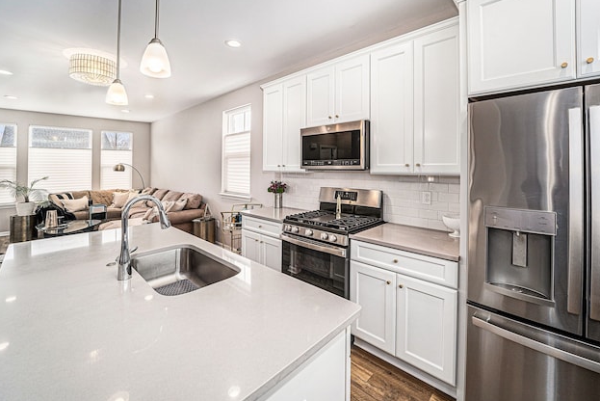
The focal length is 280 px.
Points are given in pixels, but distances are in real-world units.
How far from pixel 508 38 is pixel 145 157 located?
8.25 meters

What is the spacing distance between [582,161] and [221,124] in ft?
15.4

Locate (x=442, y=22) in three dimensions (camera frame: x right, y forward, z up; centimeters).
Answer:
(102, 204, 128)

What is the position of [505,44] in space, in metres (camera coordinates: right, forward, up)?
(1.07, 1.48, 0.81)

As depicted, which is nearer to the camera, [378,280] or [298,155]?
[378,280]

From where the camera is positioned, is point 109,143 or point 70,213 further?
point 109,143

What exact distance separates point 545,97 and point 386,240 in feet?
3.83

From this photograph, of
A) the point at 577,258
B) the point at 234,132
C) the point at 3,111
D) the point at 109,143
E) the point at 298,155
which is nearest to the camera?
the point at 577,258

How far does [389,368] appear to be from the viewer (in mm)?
2086

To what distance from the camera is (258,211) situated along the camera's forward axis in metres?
3.43

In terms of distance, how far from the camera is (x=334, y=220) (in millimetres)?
2568

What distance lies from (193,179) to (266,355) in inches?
220

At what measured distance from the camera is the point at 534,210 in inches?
51.9

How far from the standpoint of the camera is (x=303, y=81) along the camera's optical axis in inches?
119

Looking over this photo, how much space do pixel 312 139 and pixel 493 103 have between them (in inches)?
67.7

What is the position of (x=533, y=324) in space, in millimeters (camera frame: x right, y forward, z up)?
(1114, 1364, -591)

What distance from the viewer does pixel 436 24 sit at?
6.82 feet

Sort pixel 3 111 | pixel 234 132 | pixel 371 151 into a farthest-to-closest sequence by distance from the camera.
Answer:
pixel 3 111 → pixel 234 132 → pixel 371 151

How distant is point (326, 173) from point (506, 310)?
6.87ft

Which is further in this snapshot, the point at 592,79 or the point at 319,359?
the point at 592,79

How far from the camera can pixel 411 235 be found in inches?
85.7

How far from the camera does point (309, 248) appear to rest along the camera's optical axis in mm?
2468

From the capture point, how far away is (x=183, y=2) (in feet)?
7.33
